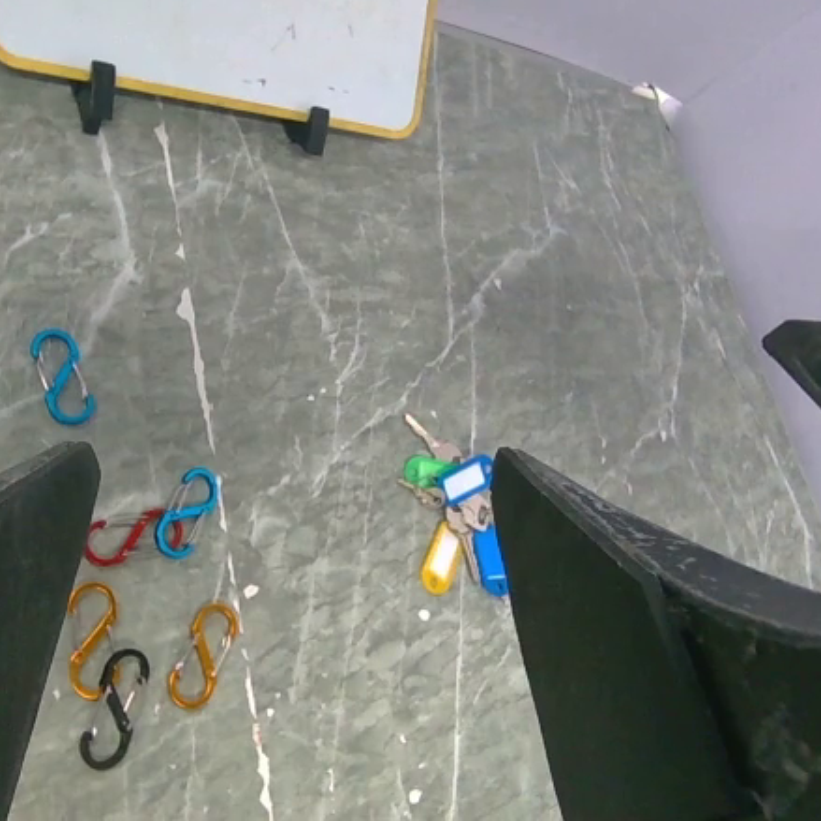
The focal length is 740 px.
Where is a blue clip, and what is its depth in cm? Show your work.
Position in the image: (53, 389)
Edges: (48, 330), (77, 423)
Size in pixels = √((77 − 48)² + (423 − 330)²) = 97 px
Real size ≈ 5.2 cm
Depth = focal length × real size ÷ size in pixels = 740 × 5.2 ÷ 97 = 39.7 cm
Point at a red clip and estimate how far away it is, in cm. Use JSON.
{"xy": [148, 517], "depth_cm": 36.8}
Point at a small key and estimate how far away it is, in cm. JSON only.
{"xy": [444, 451], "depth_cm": 48.3}
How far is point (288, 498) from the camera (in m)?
0.416
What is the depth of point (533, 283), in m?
0.595
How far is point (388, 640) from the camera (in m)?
0.415
